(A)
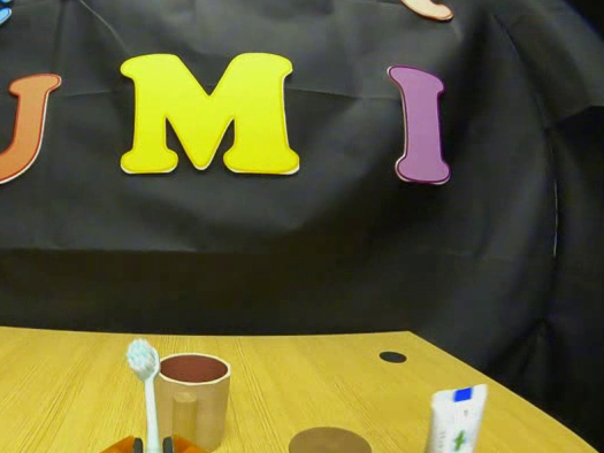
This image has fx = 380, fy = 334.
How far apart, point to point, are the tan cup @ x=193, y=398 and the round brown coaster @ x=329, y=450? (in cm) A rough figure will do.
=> 16 cm
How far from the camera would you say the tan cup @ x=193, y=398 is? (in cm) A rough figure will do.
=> 25 cm
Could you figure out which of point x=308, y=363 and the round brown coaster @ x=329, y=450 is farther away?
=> point x=308, y=363
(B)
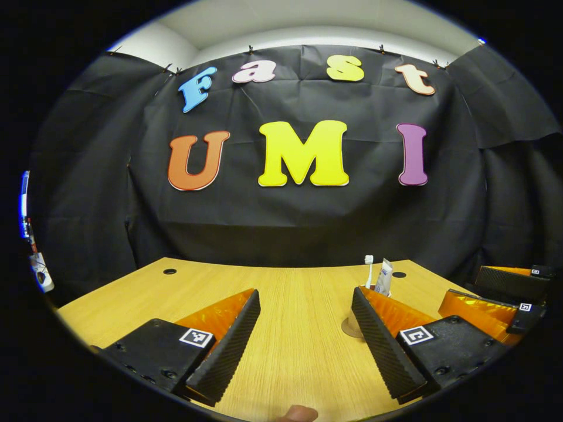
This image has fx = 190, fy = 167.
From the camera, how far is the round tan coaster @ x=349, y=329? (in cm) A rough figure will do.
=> 30 cm
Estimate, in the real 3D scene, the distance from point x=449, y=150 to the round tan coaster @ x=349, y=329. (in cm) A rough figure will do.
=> 88 cm
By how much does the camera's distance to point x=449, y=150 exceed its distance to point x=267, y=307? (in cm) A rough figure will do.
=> 12 cm
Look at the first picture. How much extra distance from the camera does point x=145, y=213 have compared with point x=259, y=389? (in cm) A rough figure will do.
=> 20 cm
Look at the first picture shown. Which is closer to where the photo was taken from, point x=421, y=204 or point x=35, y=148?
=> point x=35, y=148
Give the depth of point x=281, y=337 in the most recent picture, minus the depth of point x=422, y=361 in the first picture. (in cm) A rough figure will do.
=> -28 cm
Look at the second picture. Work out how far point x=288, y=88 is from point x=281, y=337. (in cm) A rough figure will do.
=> 94 cm
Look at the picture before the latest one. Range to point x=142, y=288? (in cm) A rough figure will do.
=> 61 cm
